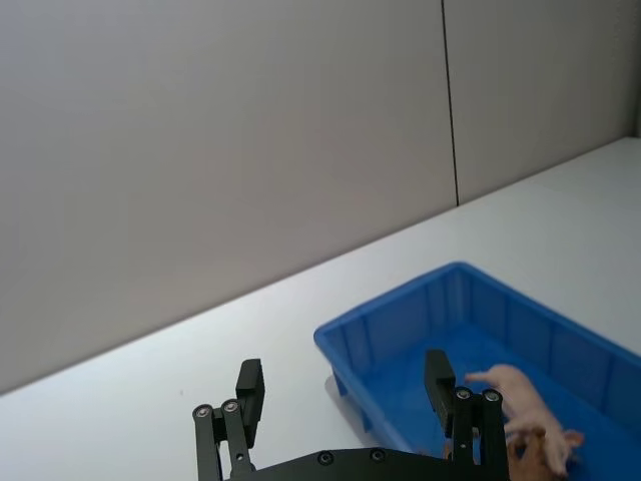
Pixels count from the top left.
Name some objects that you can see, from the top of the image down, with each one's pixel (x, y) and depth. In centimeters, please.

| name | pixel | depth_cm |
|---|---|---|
| blue plastic bin | [376, 351] | 38.2 |
| brown animal figurine | [526, 410] | 28.7 |

